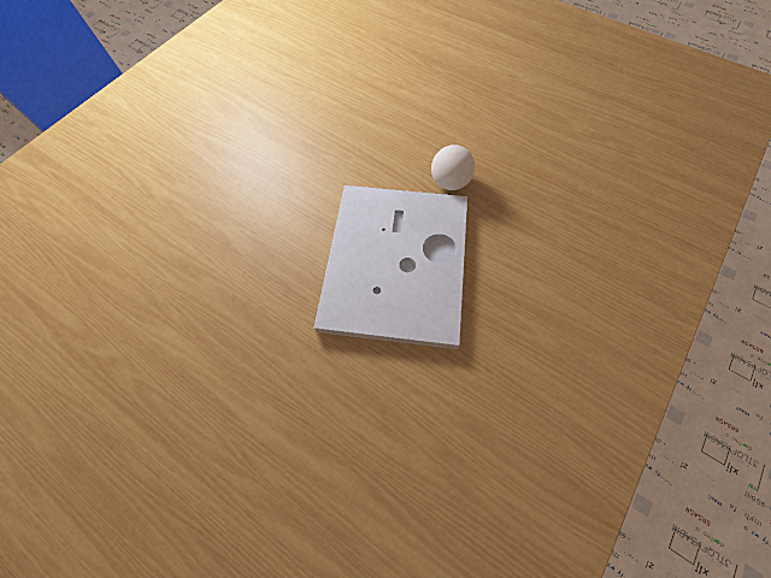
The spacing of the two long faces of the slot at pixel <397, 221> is 0.5 in.
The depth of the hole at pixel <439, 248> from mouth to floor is 0.4 in.
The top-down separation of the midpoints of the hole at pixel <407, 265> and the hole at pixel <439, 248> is 1.8 in.
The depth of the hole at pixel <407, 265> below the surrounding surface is 0.4 in.
